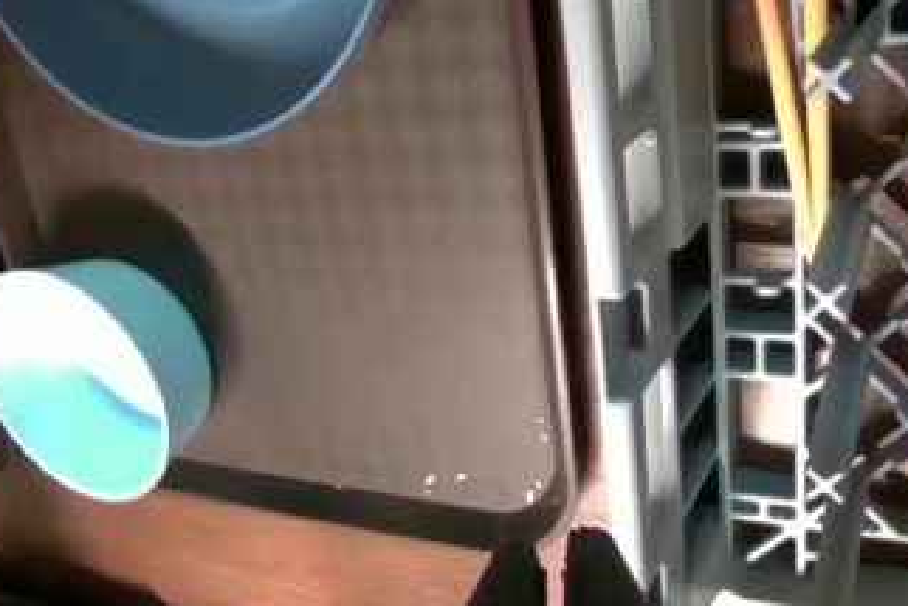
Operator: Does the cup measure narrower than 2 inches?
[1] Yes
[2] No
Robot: 2
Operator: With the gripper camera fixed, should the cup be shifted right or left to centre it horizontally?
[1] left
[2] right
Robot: 2
